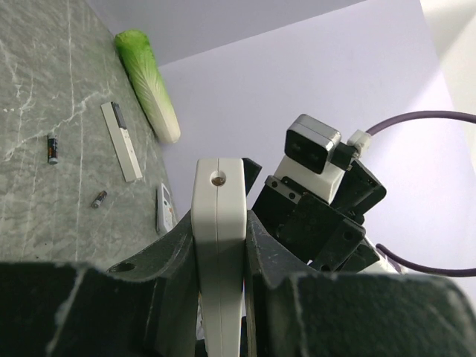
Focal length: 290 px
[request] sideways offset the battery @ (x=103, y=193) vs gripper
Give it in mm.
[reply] Left 203 millimeters
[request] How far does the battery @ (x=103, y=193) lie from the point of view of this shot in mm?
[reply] Approx. 445 millimeters
